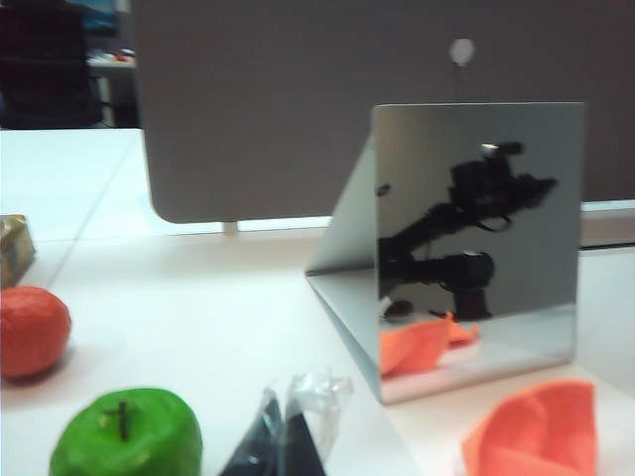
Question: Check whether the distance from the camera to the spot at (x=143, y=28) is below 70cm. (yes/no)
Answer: Yes

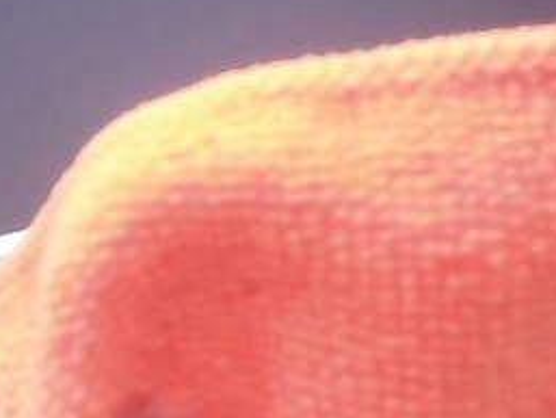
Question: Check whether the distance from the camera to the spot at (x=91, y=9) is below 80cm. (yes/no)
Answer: Yes

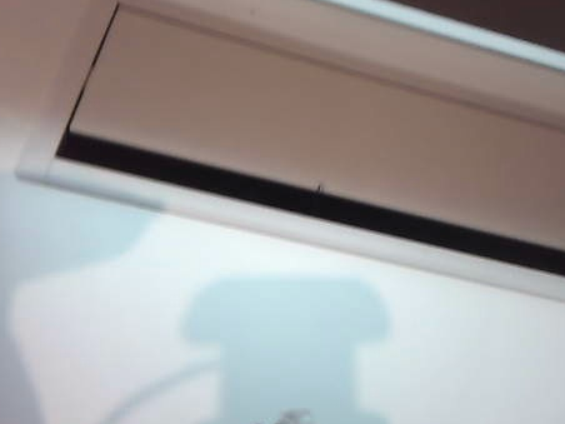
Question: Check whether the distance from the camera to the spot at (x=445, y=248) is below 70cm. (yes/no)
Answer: Yes

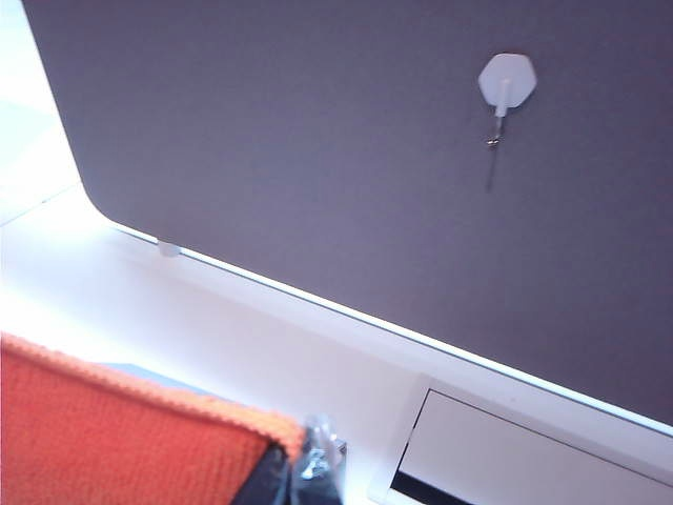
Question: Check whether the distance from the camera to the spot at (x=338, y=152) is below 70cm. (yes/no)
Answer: Yes

